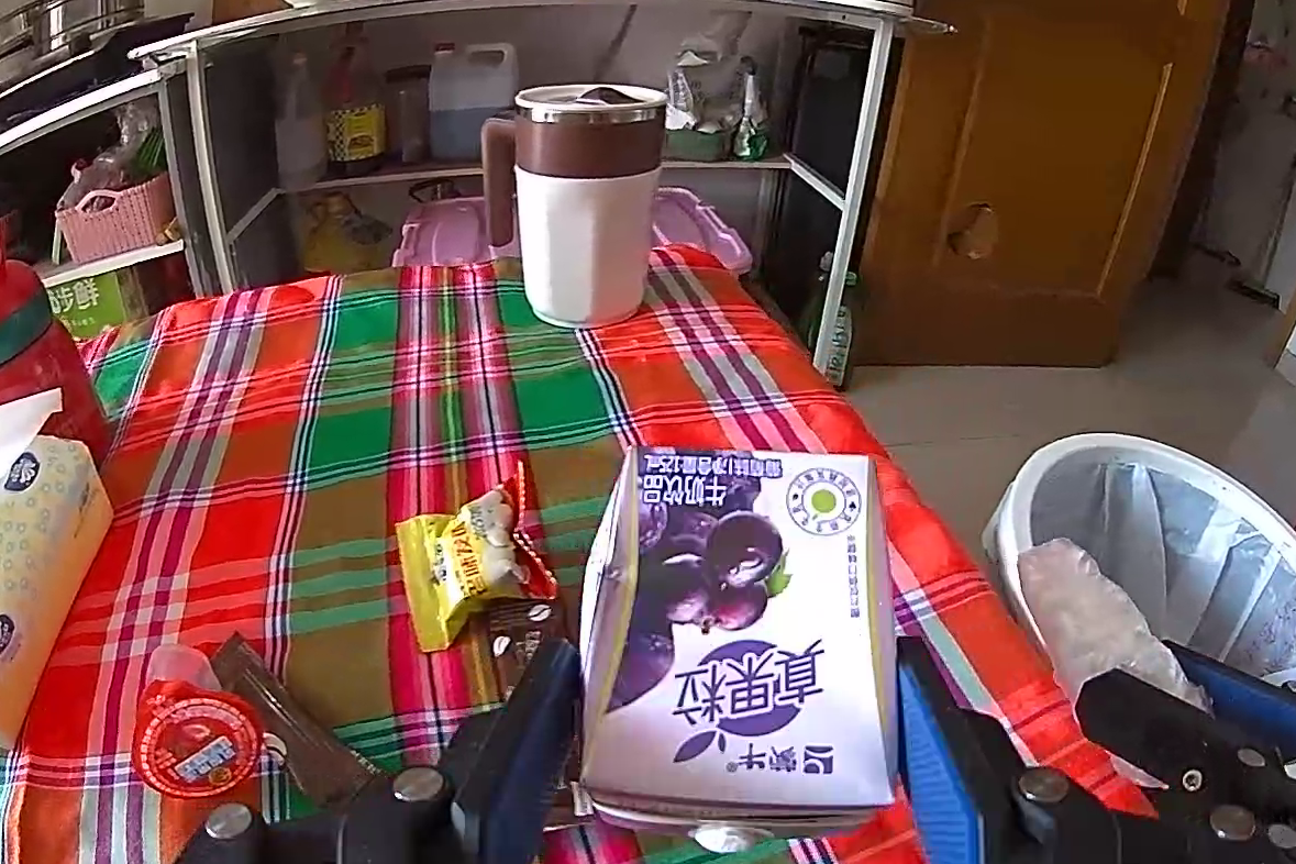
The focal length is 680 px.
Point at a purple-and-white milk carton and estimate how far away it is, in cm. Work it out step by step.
Pixel: (739, 621)
Edges: (580, 648), (894, 648)
Span in pixels = 894 − 580 = 314 px
Physical span ≈ 5.3 cm
Depth = focal length × physical span ÷ span in pixels = 680 × 5.3 ÷ 314 = 11.5 cm
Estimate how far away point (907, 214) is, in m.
1.179
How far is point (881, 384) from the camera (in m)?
1.344
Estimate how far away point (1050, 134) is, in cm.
111.0
